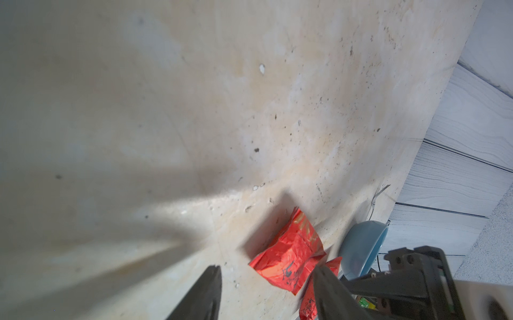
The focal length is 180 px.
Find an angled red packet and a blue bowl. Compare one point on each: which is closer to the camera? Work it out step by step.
Angled red packet: pixel (286, 263), depth ≈ 12.8 cm
Blue bowl: pixel (362, 242), depth ≈ 29.2 cm
Compare the depths: 12.8 < 29.2
Closer: angled red packet
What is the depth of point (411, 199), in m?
0.610
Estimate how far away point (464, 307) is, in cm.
13.9
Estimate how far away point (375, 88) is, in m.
0.185
